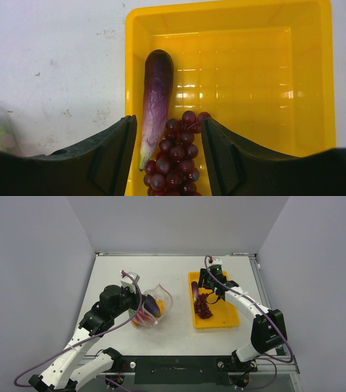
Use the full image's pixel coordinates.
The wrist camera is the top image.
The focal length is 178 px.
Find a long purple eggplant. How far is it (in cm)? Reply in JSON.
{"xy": [157, 94], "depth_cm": 23.9}
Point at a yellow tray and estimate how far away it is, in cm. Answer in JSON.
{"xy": [245, 90], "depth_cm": 26.6}
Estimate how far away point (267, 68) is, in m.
0.26
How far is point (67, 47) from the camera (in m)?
0.32
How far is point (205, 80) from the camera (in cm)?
27.6
